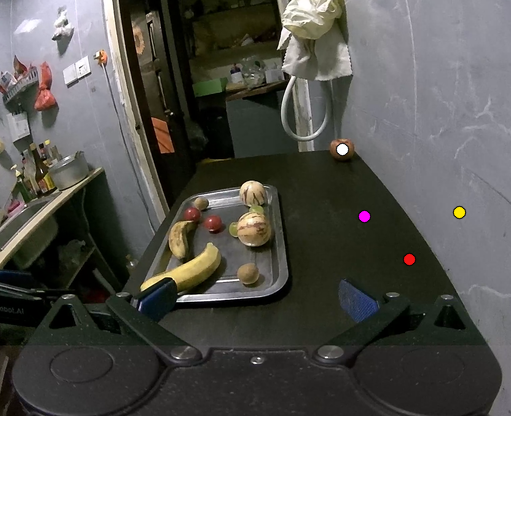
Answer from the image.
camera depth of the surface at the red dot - 30.8 cm
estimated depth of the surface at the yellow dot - 24.3 cm
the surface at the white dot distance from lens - 61.4 cm
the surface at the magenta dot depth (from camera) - 41.7 cm
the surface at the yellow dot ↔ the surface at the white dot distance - 40.4 cm
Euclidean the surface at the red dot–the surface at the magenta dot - 12.7 cm
